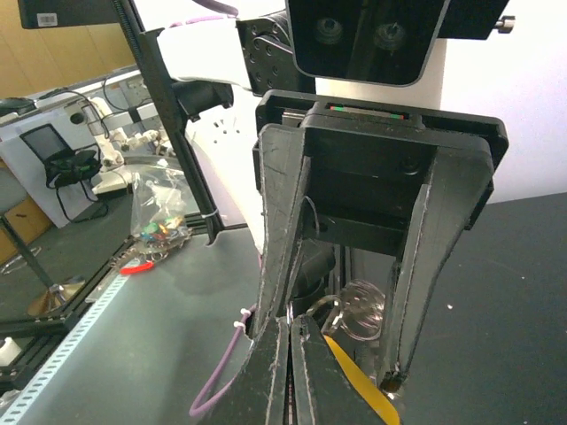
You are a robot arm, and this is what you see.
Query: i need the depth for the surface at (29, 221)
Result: 3.300 meters.
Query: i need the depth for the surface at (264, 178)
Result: 0.123 meters.
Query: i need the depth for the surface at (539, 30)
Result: 0.550 meters.
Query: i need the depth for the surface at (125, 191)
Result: 1.282 meters.
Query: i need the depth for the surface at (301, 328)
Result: 0.086 meters.
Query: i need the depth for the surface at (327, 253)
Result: 0.438 meters.
